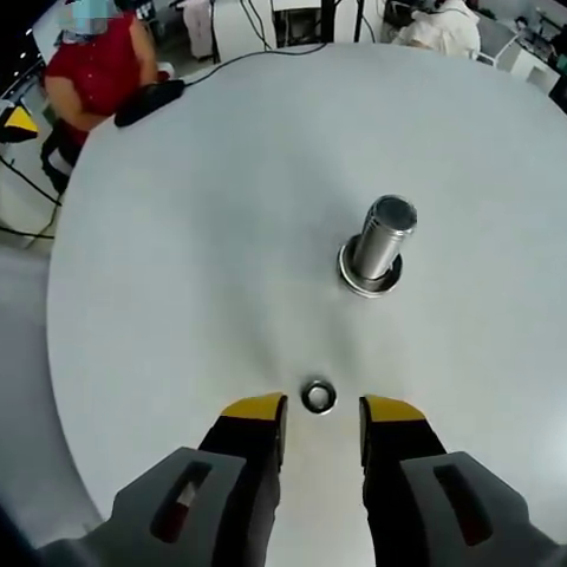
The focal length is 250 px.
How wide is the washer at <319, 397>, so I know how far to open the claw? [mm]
19 millimetres
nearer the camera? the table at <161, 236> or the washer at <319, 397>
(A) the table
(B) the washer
(B) the washer
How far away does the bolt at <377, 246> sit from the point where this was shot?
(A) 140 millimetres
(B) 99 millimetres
(B) 99 millimetres
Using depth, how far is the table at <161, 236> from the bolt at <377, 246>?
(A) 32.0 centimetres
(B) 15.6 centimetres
(B) 15.6 centimetres
